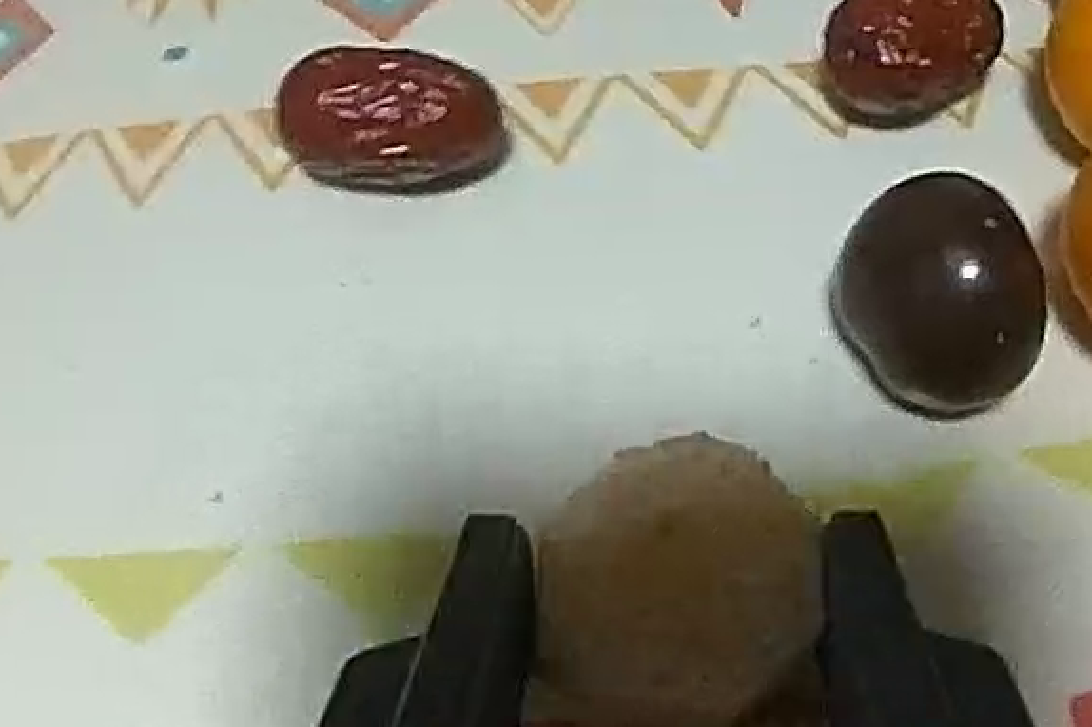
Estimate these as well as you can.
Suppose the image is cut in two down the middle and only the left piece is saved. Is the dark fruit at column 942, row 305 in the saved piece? No.
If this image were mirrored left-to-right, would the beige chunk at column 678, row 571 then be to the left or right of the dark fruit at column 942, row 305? Right.
